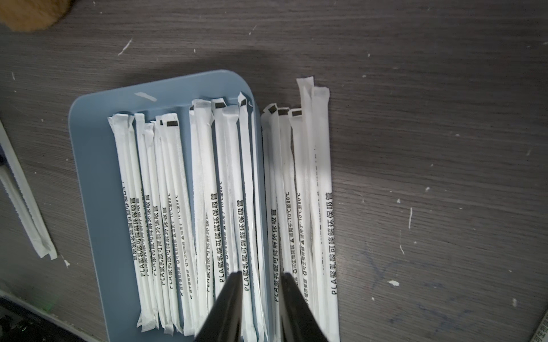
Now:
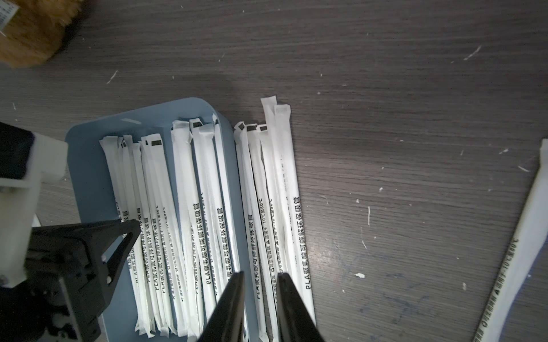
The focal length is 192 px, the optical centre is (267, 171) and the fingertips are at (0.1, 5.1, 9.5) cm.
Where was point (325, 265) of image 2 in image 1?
[354, 270]
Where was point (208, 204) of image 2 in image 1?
[227, 195]
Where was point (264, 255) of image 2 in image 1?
[287, 254]
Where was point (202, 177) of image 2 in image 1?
[222, 165]
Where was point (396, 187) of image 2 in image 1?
[445, 187]
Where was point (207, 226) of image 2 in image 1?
[225, 219]
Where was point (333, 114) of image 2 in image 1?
[379, 100]
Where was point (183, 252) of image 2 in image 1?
[195, 246]
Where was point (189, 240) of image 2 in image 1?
[203, 233]
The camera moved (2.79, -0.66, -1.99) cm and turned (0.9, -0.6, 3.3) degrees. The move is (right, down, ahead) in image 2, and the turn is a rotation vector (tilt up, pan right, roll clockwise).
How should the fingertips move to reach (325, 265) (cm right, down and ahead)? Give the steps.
Match in image 1: (354, 270)
Lens distortion: small
Without the rotation = (354, 270) rotated by (-0.9, 0.6, -3.3) degrees = (363, 269)
Shift in x = 363 − 325 = 38 px
Pixels from centre = 363 − 267 = 96 px
Depth = (focal length × move right − pixels from centre × move ahead) ÷ shift = (192 × 2.79 − 96 × (-1.99)) ÷ 38 = (535.68 − (-191.04)) ÷ 38 = 726.72 ÷ 38 = 19.1 cm
Right of the camera ≈ 5.8 cm
Down from the camera ≈ 8.8 cm
From the fingertips = (right, down, depth) − fingertips = (5.8, 8.8, 19.1) − (0.1, 5.1, 9.5) = (5.7, 3.7, 9.6) cm
Between the fingers? no
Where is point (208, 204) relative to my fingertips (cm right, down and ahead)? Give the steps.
Match in image 1: (227, 195)
Lens distortion: small
Without the rotation = (227, 195) rotated by (-0.9, 0.6, -3.3) degrees = (231, 200)
Shift in x = 231 − 208 = 23 px
Pixels from centre = 231 − 267 = -36 px
Depth = (focal length × move right − pixels from centre × move ahead) ÷ shift = (192 × 2.79 − (-36) × (-1.99)) ÷ 23 = (535.68 − 71.64) ÷ 23 = 464.04 ÷ 23 = 20.2 cm
Right of the camera ≈ -6.2 cm
Down from the camera ≈ 3.2 cm
From the fingertips = (right, down, depth) − fingertips = (-6.2, 3.2, 20.2) − (0.1, 5.1, 9.5) = (-6.3, -1.9, 10.7) cm
Between the fingers? no
